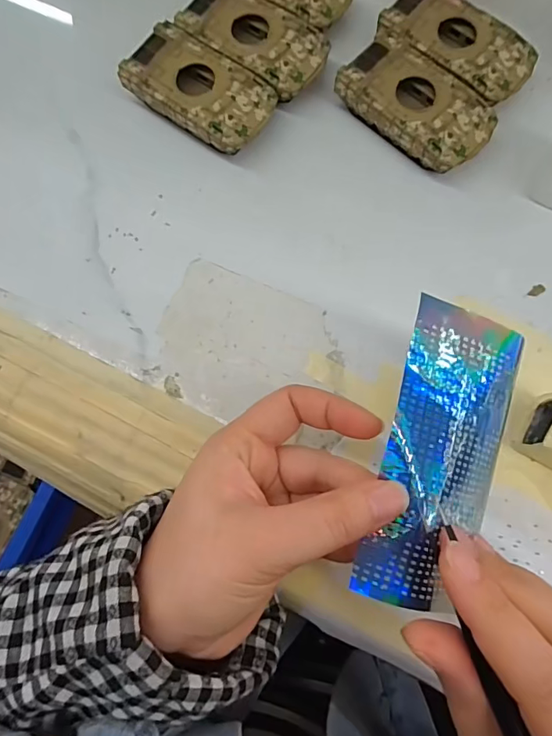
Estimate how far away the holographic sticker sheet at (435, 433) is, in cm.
18.7
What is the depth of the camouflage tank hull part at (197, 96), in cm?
30.0
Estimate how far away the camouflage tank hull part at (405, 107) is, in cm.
29.4
